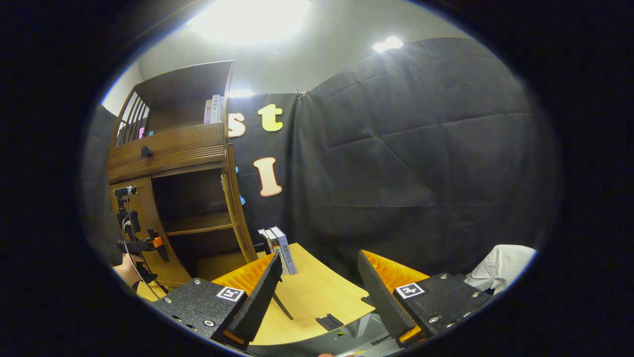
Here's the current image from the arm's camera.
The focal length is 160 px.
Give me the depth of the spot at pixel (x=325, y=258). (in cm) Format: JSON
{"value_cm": 103.9}
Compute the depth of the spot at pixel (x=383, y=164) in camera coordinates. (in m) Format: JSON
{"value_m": 0.628}
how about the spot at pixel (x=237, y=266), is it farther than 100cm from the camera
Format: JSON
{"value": false}
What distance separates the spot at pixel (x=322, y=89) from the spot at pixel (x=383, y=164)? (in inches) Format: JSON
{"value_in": 31.2}
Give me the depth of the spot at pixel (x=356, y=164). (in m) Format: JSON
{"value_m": 0.750}
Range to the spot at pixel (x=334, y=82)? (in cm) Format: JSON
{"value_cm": 84.9}
